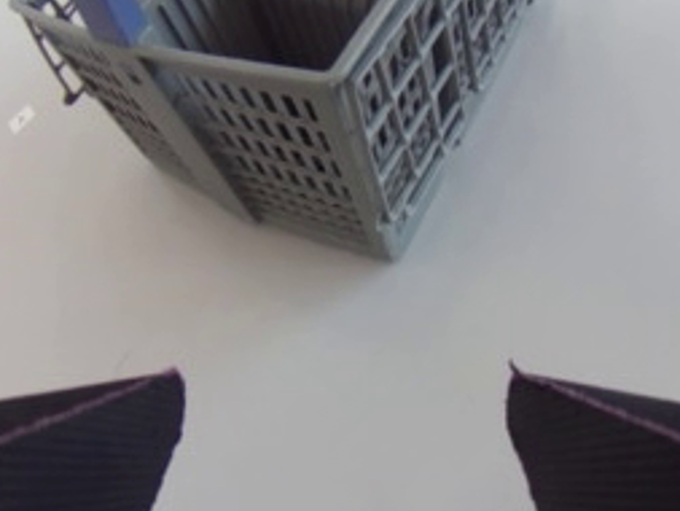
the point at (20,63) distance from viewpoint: 0.368 m
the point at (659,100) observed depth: 0.250 m
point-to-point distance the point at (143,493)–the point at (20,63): 0.379 m
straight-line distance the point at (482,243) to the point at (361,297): 0.053 m
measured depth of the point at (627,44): 0.266 m
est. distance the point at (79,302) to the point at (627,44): 0.296 m
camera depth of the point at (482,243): 0.241 m
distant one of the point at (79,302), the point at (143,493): the point at (79,302)
